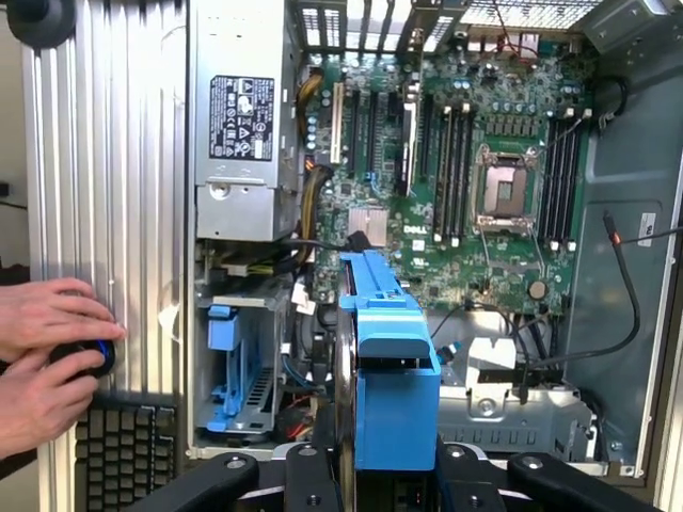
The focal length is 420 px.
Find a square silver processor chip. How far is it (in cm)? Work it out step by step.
Location: (370, 221)
Edge pixels: (348, 227), (386, 227)
Span in pixels = 386 - 348 = 38 px
Real span ~ 4.4 cm
Depth = focal length * real span / span in pixels = 420 * 4.4 / 38 = 48.6 cm
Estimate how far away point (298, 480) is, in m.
0.086
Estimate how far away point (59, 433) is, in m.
0.453
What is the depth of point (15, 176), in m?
1.360
